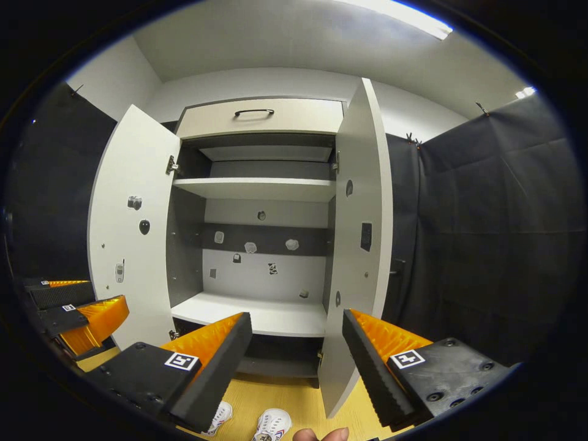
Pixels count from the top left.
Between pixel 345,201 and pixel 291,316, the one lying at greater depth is pixel 291,316.
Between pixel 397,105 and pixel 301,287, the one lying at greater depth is pixel 397,105.
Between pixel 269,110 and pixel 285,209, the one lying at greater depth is pixel 285,209.
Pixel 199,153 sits 0.633 m from the camera.
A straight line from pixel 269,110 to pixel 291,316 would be 0.708 m long.
